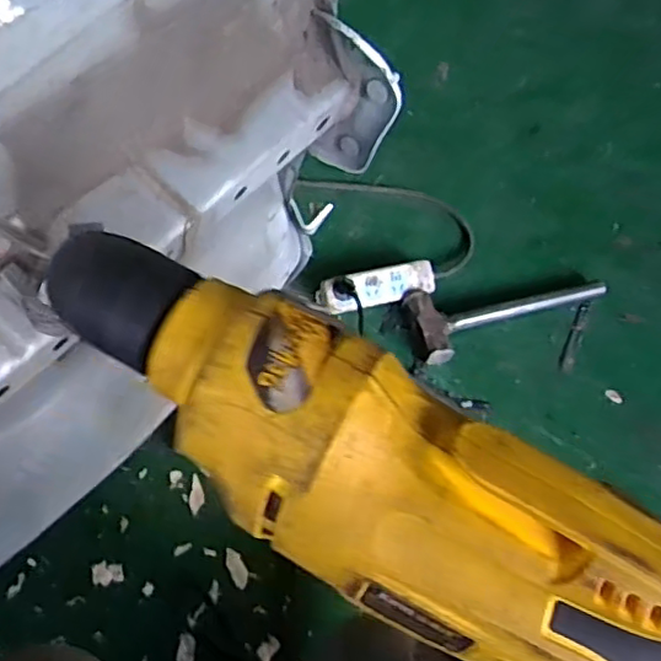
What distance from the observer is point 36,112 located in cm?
39.6

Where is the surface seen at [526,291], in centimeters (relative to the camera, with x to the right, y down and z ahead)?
(31.5, -6.3, 114.2)

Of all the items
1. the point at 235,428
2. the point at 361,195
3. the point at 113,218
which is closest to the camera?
the point at 235,428

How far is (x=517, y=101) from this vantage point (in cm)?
146.8

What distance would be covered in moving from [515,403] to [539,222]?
0.418 metres

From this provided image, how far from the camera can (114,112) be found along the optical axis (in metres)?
0.458

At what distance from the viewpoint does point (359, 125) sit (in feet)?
2.168

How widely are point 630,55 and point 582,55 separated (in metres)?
0.121

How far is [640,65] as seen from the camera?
1722mm

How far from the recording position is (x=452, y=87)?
1.519 meters

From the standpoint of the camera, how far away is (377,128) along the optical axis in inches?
25.44

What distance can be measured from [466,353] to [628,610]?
925 millimetres

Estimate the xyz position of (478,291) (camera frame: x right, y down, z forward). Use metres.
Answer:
(0.235, -0.062, 1.122)

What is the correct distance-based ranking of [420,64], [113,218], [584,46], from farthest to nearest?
[584,46] > [420,64] > [113,218]

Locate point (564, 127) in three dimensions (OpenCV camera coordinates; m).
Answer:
(0.473, -0.412, 1.436)

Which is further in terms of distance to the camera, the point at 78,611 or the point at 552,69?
the point at 552,69

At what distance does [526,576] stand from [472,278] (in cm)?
97.8

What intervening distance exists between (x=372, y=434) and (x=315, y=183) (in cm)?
111.0

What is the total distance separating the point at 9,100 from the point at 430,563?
0.330m

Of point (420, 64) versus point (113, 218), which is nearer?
point (113, 218)

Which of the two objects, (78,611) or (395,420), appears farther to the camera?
(78,611)

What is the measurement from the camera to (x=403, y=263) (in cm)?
110.8

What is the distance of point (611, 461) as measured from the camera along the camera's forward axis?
120.4cm
